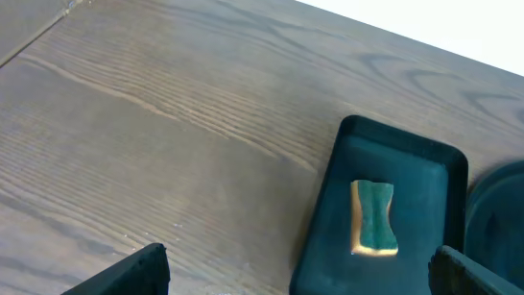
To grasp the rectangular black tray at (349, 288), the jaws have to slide right.
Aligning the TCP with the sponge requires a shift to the right.
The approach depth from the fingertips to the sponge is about 8.7in.
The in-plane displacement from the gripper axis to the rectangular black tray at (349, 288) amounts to 2.3in right and 9.4in down.
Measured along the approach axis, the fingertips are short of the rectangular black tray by 7.5in.
